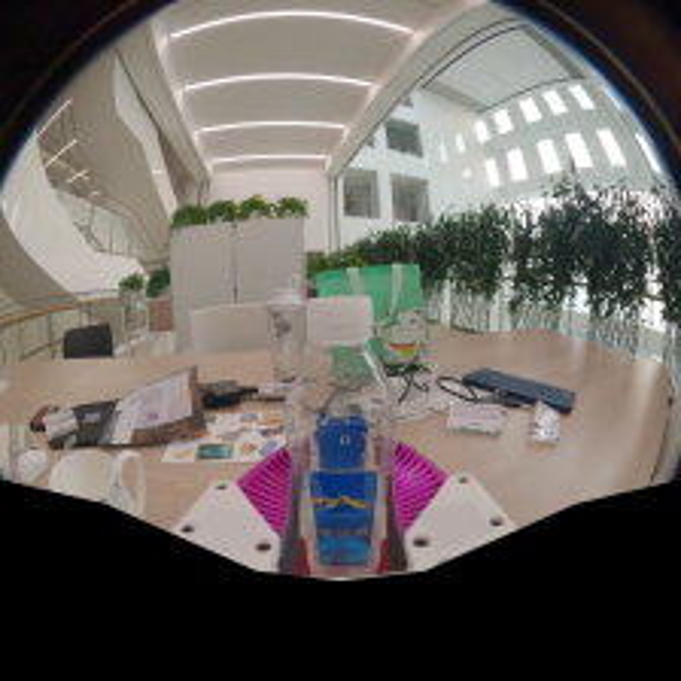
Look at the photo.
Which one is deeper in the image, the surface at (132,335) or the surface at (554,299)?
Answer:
the surface at (132,335)
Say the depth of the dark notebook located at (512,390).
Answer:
44.8cm
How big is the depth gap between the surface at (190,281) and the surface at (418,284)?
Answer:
187.5cm
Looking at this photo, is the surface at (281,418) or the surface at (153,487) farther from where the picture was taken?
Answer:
the surface at (281,418)
